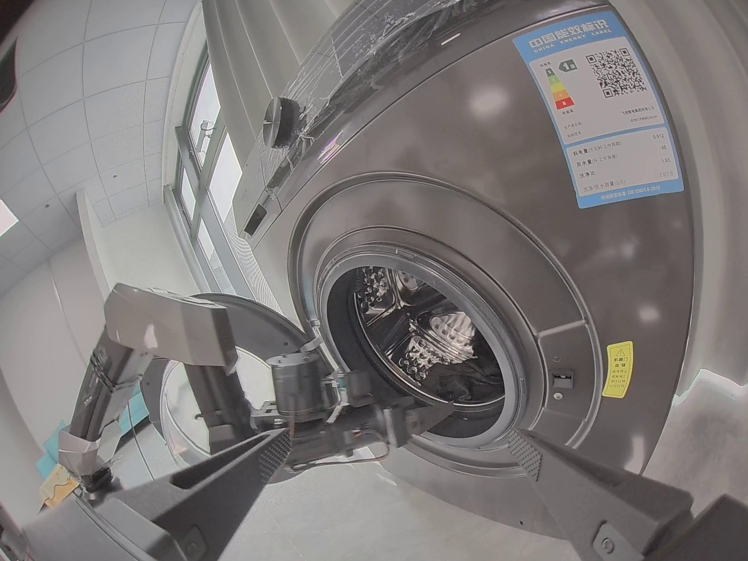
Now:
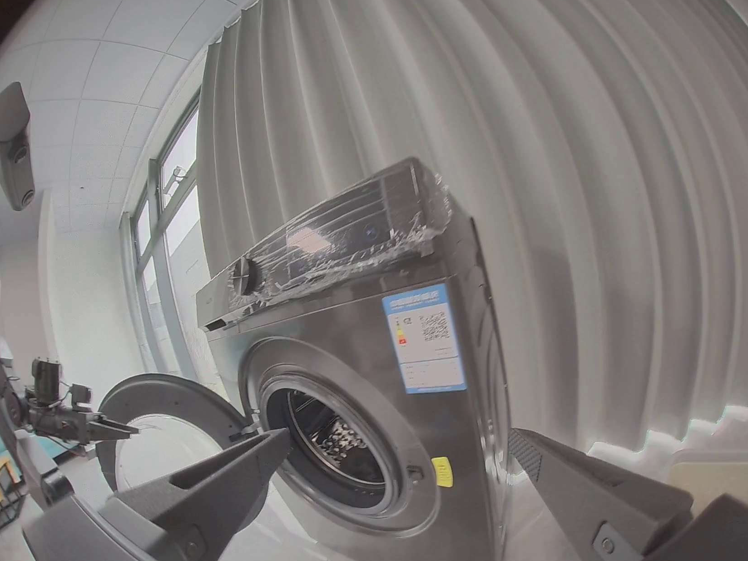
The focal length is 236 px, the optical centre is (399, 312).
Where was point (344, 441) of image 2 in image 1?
[423, 360]
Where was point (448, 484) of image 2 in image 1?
[620, 392]
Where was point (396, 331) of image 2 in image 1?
[550, 86]
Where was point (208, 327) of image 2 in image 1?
[248, 229]
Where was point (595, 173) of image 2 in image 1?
out of view
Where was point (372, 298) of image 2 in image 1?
[492, 46]
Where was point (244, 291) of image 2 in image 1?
[276, 140]
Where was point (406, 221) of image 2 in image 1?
out of view
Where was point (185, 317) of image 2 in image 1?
[245, 264]
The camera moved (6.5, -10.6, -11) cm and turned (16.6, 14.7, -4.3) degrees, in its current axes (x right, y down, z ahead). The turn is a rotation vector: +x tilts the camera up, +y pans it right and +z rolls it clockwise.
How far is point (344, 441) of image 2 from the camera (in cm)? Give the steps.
Same point in image 1: (423, 360)
Lens distortion: too large to triangulate
Estimated depth: about 58.1 cm
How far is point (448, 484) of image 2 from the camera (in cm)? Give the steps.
Same point in image 1: (620, 392)
Lens distortion: too large to triangulate
Estimated depth: about 26.4 cm
